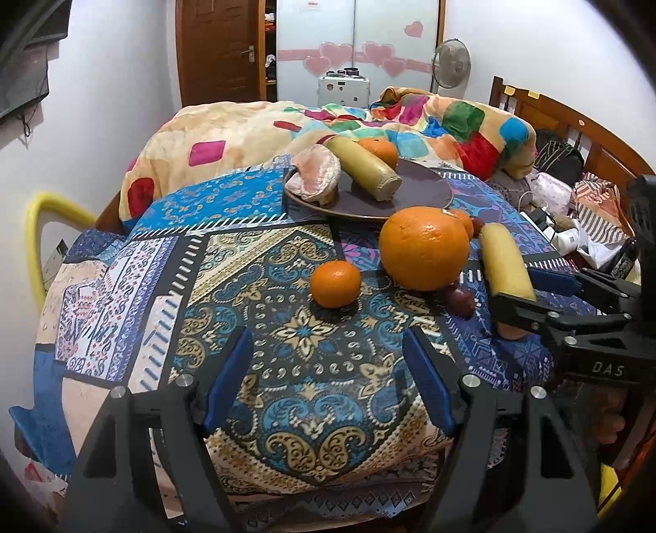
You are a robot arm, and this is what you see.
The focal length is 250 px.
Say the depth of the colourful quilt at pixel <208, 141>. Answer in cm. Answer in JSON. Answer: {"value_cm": 52.4}
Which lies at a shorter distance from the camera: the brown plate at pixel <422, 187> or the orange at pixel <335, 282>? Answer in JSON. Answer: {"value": "orange"}
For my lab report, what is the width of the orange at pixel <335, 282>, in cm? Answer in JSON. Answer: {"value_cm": 3.1}
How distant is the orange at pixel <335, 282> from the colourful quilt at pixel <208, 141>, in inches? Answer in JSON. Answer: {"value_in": 22.7}
